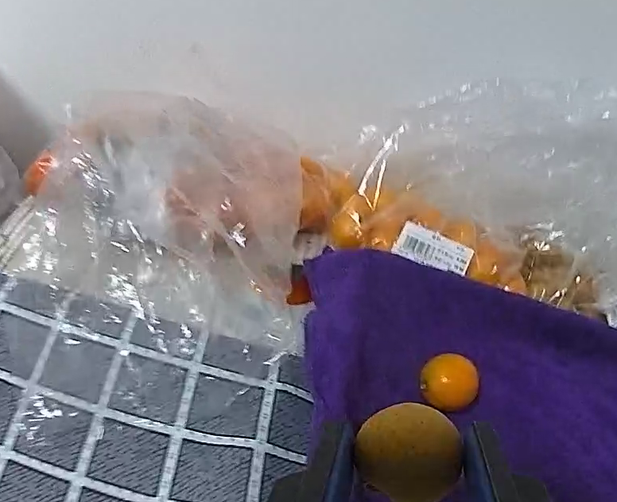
What's nearer the camera in this picture, the surface at (515, 375) or the surface at (273, 468)?
The nearer one is the surface at (273, 468).

Using depth, how far is the surface at (515, 375) from the surface at (444, 309)?
It comes to 2.7 inches.

Please tell me whether the surface at (465, 175) or the surface at (33, 263) is farther from the camera.
It's the surface at (465, 175).

Which of the surface at (24, 382) and the surface at (444, 309) is at the greater distance from the camera?
The surface at (444, 309), by depth.

